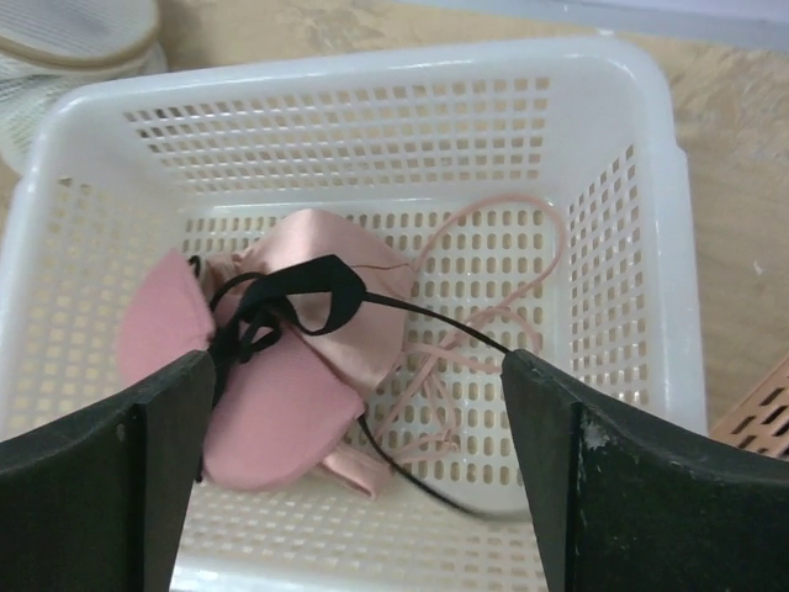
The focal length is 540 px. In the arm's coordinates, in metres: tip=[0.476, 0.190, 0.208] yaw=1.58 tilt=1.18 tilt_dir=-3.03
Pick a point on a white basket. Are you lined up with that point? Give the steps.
White basket: at (384, 136)
Going straight down, the gripper lands at: (434, 409)
Offset right in the image ~ -0.017 m
Offset up in the image ~ 0.155 m
Image right, in the arm's axes = (cos(yaw), sin(yaw)) = (cos(1.58), sin(1.58)) = (-0.009, 1.000)
Image up, in the arm's axes = (-sin(yaw), cos(yaw)) = (-1.000, -0.009)
Move = offset right * image right + offset up * image up = -0.017 * (-0.009, 1.000) + 0.155 * (-1.000, -0.009) = (-0.155, -0.018) m
New position = tip + move = (0.476, 0.190) + (-0.155, -0.018) = (0.321, 0.172) m
Length of the move = sqrt((-0.155)**2 + (-0.018)**2) = 0.156 m
Lined up (within 0.02 m)? 0.156 >= 0.02, so no
